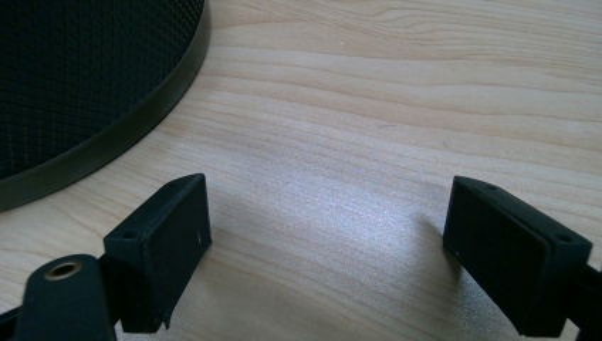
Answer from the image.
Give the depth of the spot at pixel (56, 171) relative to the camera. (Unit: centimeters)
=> 10 cm
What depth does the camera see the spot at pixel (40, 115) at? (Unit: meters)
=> 0.09 m
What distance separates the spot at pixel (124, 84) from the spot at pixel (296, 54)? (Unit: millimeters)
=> 75 mm
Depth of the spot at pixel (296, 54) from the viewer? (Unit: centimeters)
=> 14 cm
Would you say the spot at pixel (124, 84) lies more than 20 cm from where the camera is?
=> no
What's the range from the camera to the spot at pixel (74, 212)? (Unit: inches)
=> 4 in
